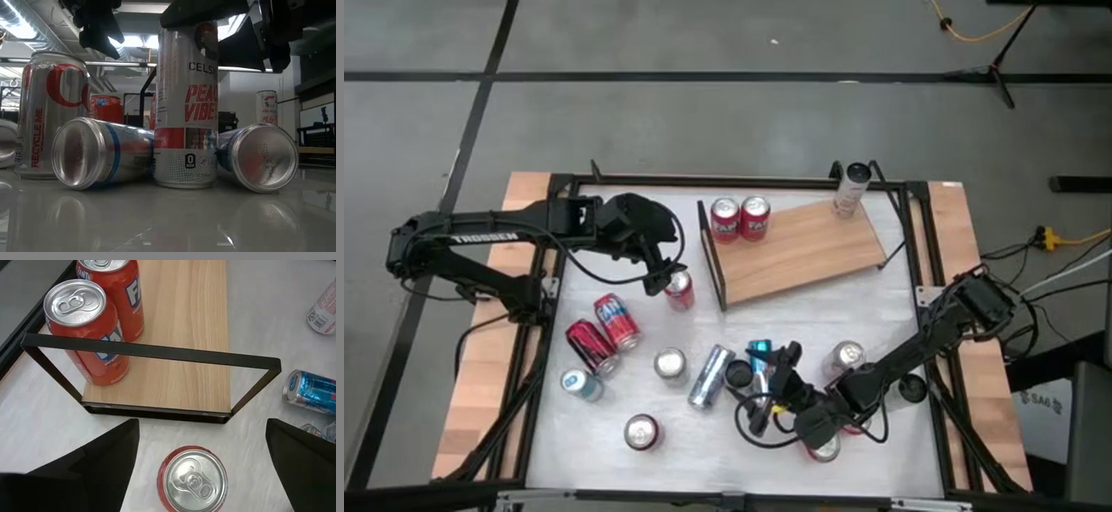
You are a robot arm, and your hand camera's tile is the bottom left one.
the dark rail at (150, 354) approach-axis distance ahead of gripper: 7.1 centimeters
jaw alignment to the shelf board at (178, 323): 1.4 centimeters left and 3.0 centimeters up
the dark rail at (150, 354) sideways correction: 3.3 centimeters left
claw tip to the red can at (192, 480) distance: 9.9 centimeters
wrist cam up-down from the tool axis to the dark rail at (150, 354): 2.1 centimeters up
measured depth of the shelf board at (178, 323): 35.1 centimeters
